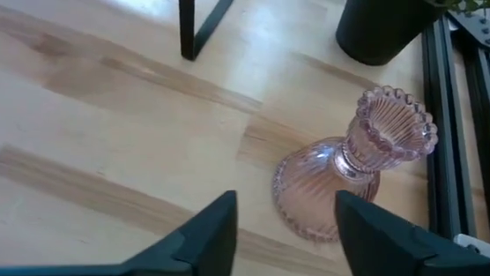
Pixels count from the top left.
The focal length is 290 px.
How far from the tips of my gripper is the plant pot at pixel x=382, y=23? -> I'd put it at 8.4in.
